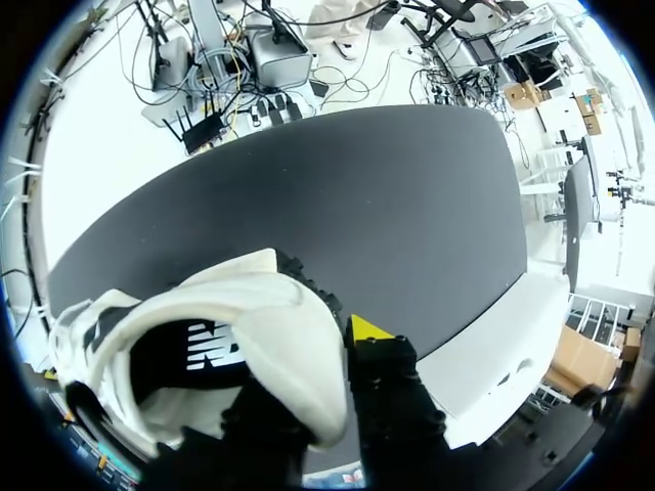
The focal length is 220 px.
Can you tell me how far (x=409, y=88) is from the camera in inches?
42.12

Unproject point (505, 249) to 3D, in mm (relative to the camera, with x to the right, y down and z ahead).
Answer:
(354, 17, 339)

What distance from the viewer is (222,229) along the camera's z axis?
0.231m

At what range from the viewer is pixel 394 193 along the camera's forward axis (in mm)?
274

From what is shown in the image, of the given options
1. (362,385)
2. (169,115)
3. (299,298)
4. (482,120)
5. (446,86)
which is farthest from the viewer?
(446,86)

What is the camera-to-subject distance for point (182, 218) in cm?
21.8

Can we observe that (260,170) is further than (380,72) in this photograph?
No

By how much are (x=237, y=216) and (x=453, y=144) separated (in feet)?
1.129

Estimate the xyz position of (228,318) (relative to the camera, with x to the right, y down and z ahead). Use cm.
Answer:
(-4.3, 3.3, 7.9)

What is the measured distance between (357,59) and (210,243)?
1388mm

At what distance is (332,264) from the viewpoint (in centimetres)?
26.2

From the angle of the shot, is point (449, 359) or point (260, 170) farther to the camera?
point (449, 359)

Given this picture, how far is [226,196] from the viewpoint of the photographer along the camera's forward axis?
0.753 feet

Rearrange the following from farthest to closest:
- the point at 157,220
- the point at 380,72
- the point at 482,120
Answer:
the point at 380,72
the point at 482,120
the point at 157,220

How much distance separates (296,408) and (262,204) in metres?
0.220

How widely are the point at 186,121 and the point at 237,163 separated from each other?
0.856 m

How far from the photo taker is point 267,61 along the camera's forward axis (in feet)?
1.955

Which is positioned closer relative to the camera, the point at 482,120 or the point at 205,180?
the point at 205,180

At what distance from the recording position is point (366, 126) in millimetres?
259

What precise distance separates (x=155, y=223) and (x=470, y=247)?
476mm

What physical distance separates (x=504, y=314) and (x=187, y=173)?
0.557 m

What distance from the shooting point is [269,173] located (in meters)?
0.239

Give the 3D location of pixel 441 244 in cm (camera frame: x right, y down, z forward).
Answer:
(16.5, 0.7, 29.7)
